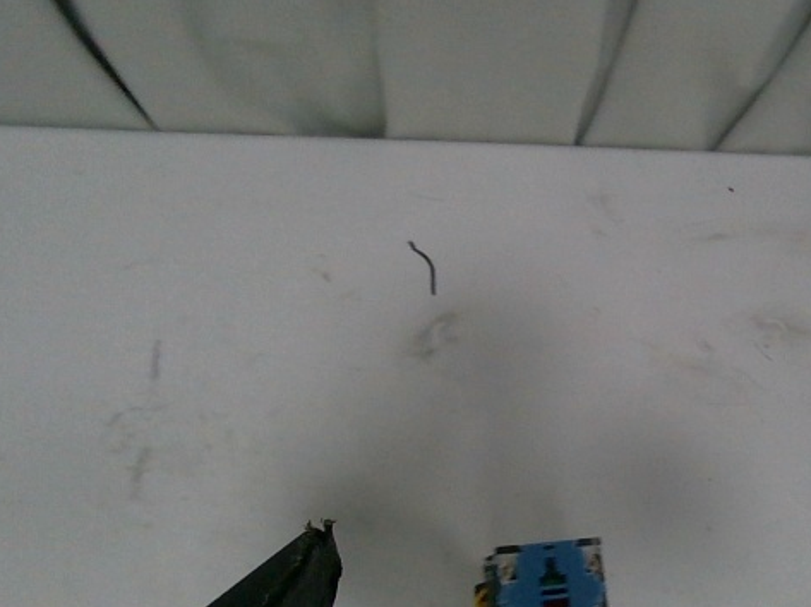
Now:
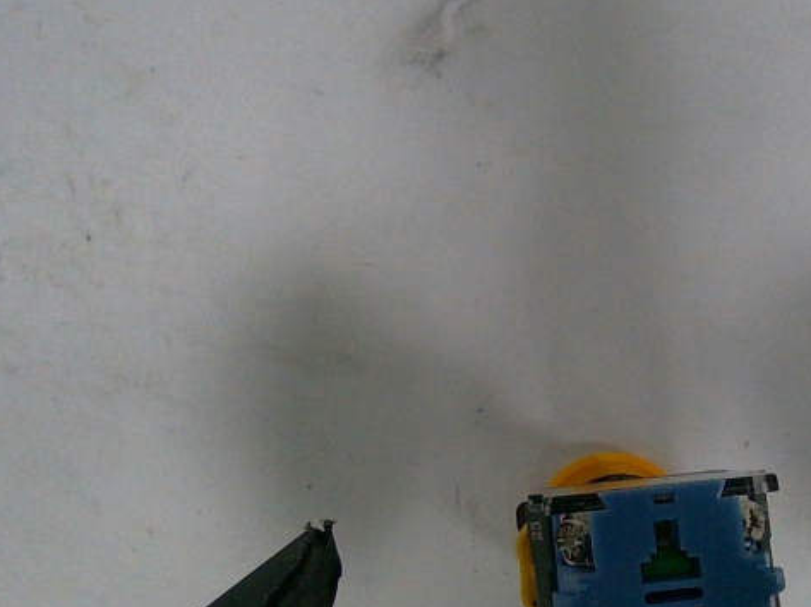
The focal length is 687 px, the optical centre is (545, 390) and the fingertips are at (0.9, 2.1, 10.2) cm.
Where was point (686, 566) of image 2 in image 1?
[560, 578]
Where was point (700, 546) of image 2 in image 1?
[566, 569]
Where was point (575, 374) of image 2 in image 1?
[506, 531]
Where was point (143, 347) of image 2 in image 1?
[235, 513]
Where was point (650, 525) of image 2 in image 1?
[543, 559]
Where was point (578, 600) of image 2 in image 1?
[509, 594]
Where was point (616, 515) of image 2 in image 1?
[527, 555]
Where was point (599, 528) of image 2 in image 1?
[519, 561]
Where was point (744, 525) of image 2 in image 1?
[587, 560]
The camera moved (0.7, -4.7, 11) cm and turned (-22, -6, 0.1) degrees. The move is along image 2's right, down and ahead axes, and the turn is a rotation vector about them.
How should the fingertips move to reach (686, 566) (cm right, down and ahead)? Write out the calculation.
In image 1: (560, 578)
Lens distortion: small
With the camera's turn undone = (560, 578) rotated by (22, 6, -0.1) degrees = (632, 309)
Parallax in y = 309 − 566 = -257 px
Pixels from centre = 309 − 390 = -81 px
Depth = (focal length × move down − pixels from centre × move ahead) / parallax = (687 × (-4.7) − (-81) × 11) / (-257) = (-3228.9 − (-891)) / (-257) = -2337.9 / (-257) = 9.1 cm
Right of the camera = (x − centre x) × depth / focal length = (686 − 545) × 9.1 / 687 = 1.9 cm
Down from the camera = (y − centre y) × depth / focal length = (566 − 390) × 9.1 / 687 = 2.3 cm
From the fingertips = (right, down, depth) − fingertips = (1.9, 2.3, 9.1) − (0.9, 2.1, 10.2) = (1.0, 0.2, -1.1) cm
Between the fingers? yes
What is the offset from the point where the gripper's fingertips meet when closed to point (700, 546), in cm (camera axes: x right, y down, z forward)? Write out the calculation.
In image 1: (566, 569)
Lens distortion: small
With the camera's turn undone = (566, 569) rotated by (22, 6, -0.1) degrees = (638, 301)
Parallax in y = 301 − 546 = -245 px
Pixels from centre = 301 − 390 = -89 px
Depth = (focal length × move down − pixels from centre × move ahead) / parallax = (687 × (-4.7) − (-89) × 11) / (-245) = (-3228.9 − (-979)) / (-245) = -2249.9 / (-245) = 9.2 cm
Right of the camera = (x − centre x) × depth / focal length = (700 − 545) × 9.2 / 687 = 2.1 cm
Down from the camera = (y − centre y) × depth / focal length = (546 − 390) × 9.2 / 687 = 2.1 cm
From the fingertips = (right, down, depth) − fingertips = (2.1, 2.1, 9.2) − (0.9, 2.1, 10.2) = (1.2, 0.0, -1.0) cm
Between the fingers? yes
